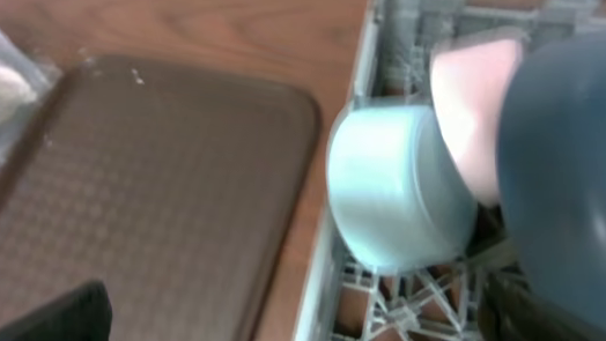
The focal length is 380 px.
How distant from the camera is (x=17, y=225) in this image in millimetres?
356

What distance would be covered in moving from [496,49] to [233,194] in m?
0.238

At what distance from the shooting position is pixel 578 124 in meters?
0.190

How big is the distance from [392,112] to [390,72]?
0.159m

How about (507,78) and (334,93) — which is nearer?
(507,78)

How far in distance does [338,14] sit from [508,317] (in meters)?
0.401

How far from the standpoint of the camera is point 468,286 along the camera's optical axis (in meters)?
0.291

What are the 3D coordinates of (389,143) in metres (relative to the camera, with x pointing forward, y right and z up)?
(0.221, 0.050, 0.015)

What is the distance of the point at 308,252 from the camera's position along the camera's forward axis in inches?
12.54

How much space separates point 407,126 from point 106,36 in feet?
1.325

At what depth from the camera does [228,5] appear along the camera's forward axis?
45.1 centimetres

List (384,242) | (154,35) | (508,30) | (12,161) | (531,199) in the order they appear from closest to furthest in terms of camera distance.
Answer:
(531,199), (384,242), (508,30), (12,161), (154,35)

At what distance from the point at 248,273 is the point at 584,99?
25.7 cm

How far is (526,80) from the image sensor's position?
0.214 m

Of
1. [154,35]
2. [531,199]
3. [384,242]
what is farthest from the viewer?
[154,35]

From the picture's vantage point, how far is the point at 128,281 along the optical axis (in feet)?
1.067

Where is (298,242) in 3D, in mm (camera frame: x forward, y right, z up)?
(323, -4, -62)

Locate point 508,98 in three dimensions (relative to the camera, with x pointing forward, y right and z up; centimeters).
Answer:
(21.3, 11.4, 4.0)

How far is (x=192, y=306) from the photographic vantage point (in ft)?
1.020

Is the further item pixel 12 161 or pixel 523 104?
pixel 12 161

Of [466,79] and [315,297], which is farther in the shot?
[466,79]

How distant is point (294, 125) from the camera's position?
0.371 m
